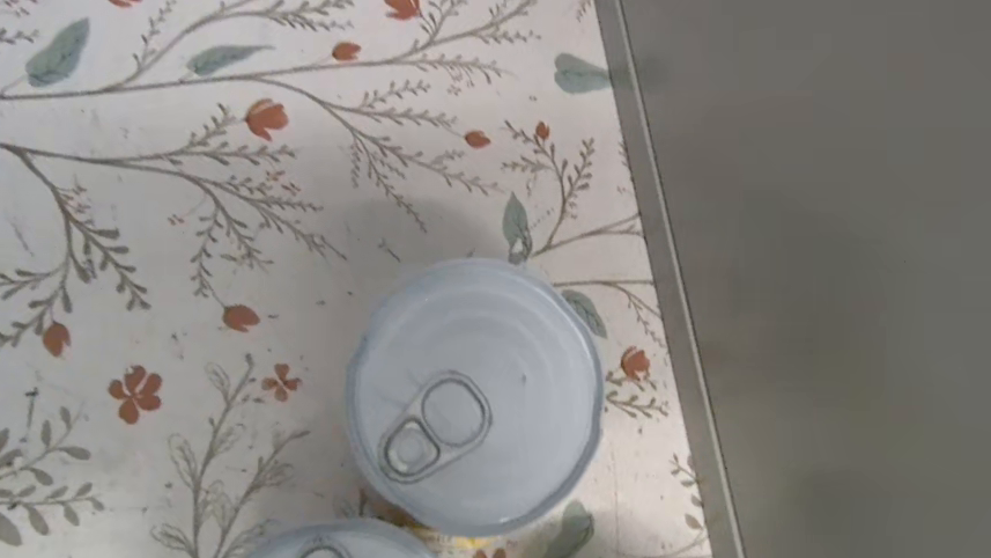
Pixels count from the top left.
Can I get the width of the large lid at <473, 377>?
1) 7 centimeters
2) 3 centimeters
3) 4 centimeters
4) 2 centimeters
1
